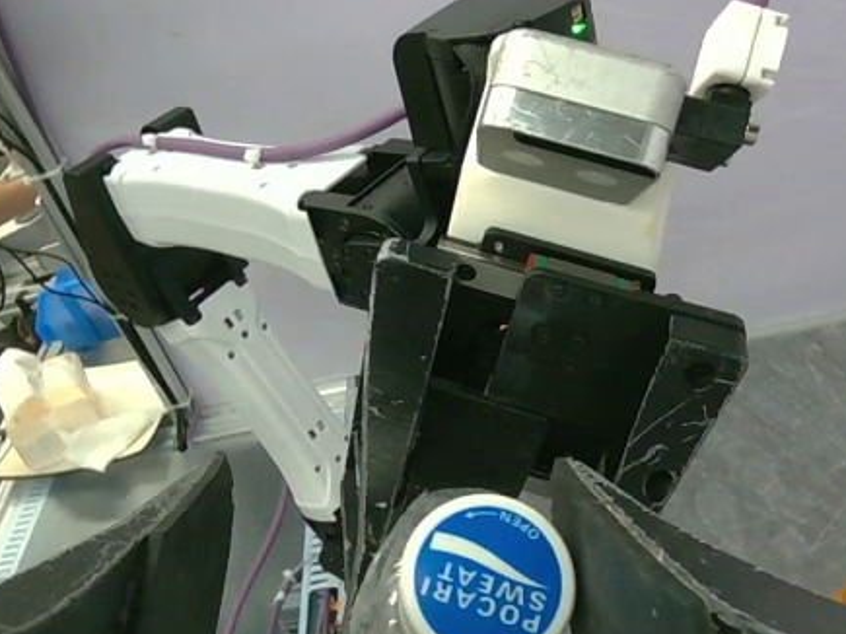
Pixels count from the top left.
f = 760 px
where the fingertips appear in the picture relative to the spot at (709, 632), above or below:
above
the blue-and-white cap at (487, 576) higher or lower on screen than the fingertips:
lower
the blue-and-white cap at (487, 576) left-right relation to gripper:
right
